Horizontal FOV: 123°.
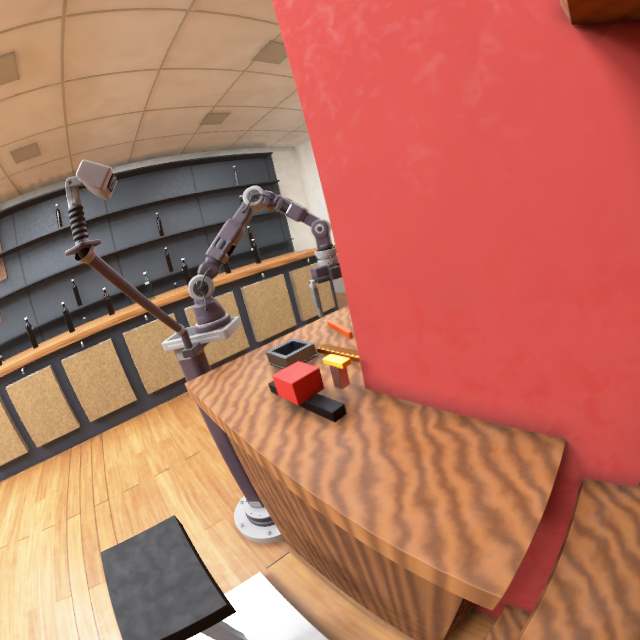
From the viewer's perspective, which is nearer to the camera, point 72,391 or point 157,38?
point 157,38

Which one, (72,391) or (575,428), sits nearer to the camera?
(575,428)

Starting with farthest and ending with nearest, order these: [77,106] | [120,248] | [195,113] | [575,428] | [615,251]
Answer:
[120,248], [195,113], [77,106], [575,428], [615,251]

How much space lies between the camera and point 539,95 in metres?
0.195

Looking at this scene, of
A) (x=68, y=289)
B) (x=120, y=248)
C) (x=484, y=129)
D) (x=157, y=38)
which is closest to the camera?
(x=484, y=129)

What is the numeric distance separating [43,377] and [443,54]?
10.455ft

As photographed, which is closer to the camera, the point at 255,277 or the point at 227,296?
the point at 227,296

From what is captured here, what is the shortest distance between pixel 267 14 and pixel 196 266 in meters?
3.481

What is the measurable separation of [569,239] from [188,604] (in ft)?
2.881

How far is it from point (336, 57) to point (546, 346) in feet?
1.720

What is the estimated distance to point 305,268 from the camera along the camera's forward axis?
3684 mm

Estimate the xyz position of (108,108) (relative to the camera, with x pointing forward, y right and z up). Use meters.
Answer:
(1.818, -2.000, 2.000)

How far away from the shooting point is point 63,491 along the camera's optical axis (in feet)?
4.686

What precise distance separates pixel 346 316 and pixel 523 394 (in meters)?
0.802

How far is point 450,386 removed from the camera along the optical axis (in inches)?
17.26

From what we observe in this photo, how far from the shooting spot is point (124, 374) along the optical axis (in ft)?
7.789

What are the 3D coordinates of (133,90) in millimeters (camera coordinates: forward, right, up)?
(1747, -1672, 2058)

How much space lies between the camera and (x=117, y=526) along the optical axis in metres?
1.171

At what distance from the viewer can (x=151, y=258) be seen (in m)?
3.701

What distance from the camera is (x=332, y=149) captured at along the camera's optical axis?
439 millimetres

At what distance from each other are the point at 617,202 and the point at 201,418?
265.9cm

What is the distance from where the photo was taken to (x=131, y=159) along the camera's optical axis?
10.506ft

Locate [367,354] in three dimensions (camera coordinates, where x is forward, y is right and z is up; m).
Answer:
(0.560, 0.090, -0.065)
